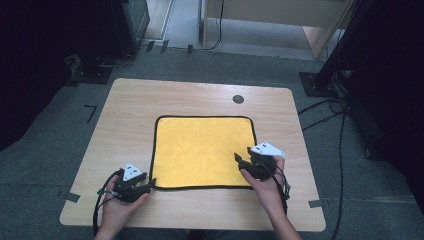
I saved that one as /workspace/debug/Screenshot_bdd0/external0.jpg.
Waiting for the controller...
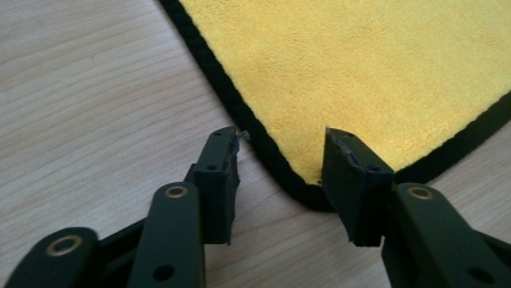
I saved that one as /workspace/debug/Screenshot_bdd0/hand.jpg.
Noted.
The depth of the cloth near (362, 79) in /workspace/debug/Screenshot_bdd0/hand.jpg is 139 millimeters.
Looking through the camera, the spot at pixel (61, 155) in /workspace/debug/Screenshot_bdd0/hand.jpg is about 111 millimeters away.
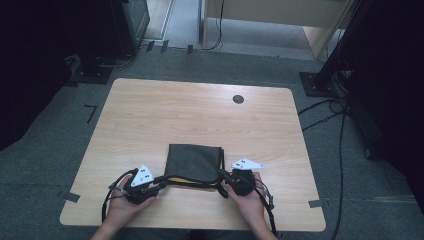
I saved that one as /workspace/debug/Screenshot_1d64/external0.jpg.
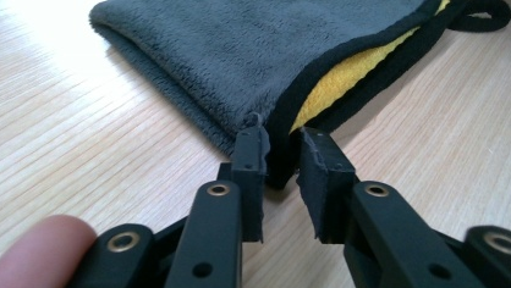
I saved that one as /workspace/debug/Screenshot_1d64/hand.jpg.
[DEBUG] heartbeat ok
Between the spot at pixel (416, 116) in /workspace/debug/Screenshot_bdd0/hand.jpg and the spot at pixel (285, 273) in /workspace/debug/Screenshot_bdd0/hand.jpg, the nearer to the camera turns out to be the spot at pixel (285, 273) in /workspace/debug/Screenshot_bdd0/hand.jpg.
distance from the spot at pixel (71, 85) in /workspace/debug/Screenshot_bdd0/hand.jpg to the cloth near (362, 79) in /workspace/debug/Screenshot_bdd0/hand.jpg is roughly 145 millimeters
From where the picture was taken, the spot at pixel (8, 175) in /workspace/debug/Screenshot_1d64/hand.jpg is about 117 millimeters away.
